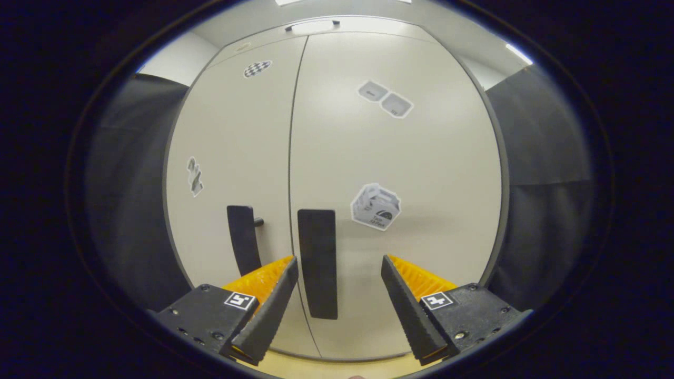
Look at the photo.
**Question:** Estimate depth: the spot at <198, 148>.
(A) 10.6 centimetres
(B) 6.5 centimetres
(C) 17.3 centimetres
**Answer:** (C)

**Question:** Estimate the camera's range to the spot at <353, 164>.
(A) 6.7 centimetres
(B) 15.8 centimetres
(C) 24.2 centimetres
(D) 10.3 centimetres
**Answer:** (B)

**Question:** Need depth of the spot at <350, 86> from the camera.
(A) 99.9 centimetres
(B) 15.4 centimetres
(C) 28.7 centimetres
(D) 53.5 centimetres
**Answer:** (B)

